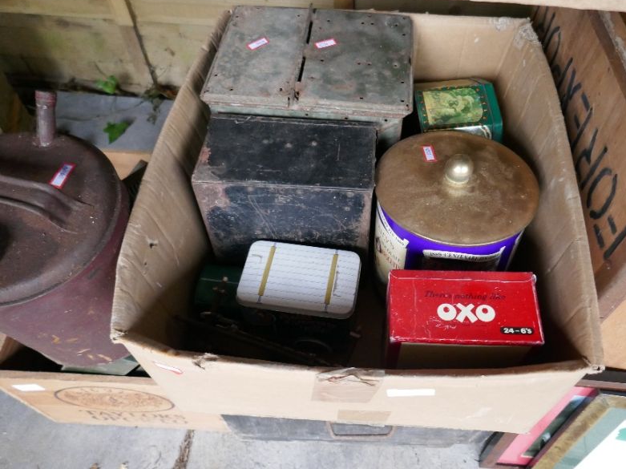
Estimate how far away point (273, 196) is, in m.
0.977
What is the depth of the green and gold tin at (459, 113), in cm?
114.6
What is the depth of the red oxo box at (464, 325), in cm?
82.7
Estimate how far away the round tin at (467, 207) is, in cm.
93.1
